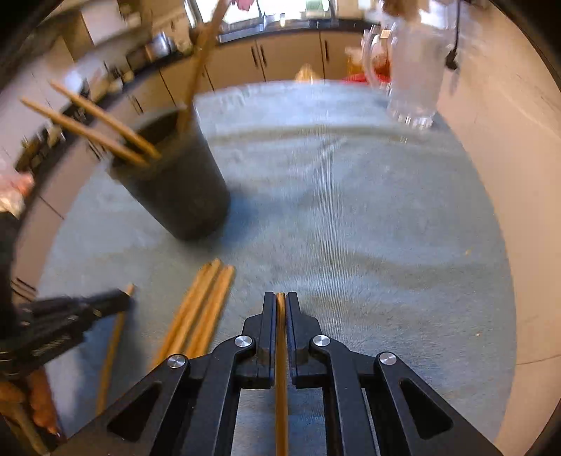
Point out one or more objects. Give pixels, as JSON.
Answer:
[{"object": "glass jug", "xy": [415, 81]}, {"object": "bright window", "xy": [280, 11]}, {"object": "dark countertop", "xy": [280, 29]}]

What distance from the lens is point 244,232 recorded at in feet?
0.622

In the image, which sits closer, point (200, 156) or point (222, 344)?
point (222, 344)

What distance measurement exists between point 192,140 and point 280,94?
0.286 meters

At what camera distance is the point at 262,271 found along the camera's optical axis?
0.553 feet

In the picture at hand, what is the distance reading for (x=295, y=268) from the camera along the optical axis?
0.540 ft

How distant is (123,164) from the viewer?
0.123 metres

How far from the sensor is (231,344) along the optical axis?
3.00 inches

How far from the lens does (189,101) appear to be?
111 millimetres

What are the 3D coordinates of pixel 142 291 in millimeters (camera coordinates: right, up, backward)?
(-130, -48, -177)

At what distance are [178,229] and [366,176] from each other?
0.187 metres

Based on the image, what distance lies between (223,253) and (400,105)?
1.022ft

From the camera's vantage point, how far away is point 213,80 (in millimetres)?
1068

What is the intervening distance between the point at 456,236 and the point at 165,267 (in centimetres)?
27.7

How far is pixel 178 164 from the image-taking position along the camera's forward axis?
12.7 centimetres

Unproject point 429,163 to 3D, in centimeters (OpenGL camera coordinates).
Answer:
(18.0, 9.2, -19.4)

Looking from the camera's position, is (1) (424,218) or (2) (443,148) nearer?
(1) (424,218)

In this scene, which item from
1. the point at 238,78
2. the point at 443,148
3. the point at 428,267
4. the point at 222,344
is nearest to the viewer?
the point at 222,344
